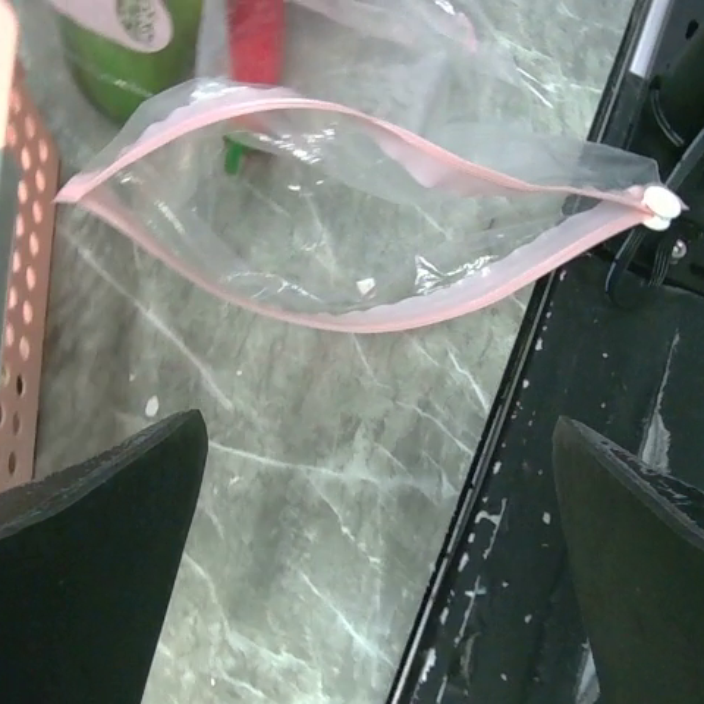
Relative to the black base rail seen at column 613, row 364, is the zip-top bag seen at column 357, row 220 on the left or the right in the image?
=> left
can you tell me if the zip-top bag seen at column 357, row 220 is down or up from the black base rail seen at column 613, row 364 in the picture?
=> up
